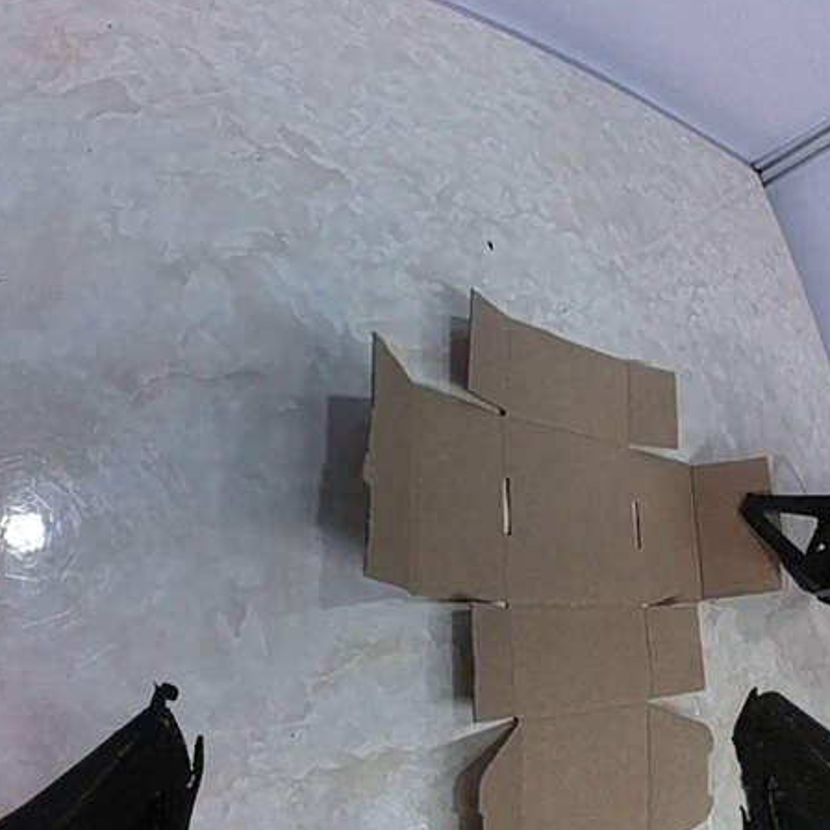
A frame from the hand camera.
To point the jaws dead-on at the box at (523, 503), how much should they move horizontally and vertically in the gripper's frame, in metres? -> 0.036 metres right, 0.103 metres down
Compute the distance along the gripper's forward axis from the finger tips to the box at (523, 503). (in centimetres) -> 22.6 centimetres
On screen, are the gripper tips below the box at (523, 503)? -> yes
